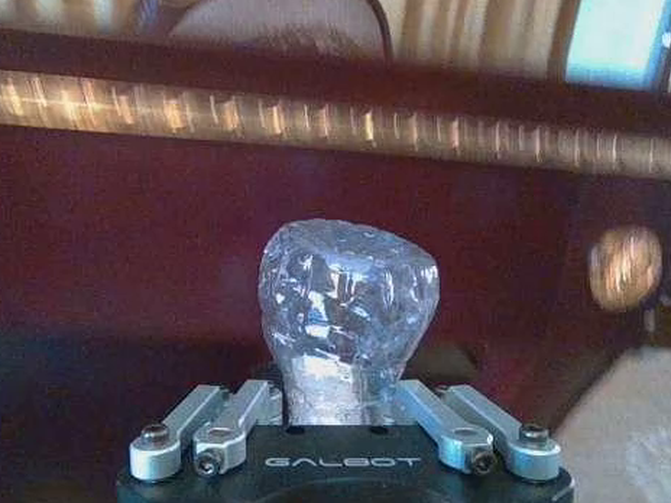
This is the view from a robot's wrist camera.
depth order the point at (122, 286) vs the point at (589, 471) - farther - The point at (589, 471)
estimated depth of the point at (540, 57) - 244.7 cm
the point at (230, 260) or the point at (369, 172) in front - The point at (369, 172)
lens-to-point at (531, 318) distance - 33.0 cm
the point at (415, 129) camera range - 27.8 cm
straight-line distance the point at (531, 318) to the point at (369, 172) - 13.1 cm
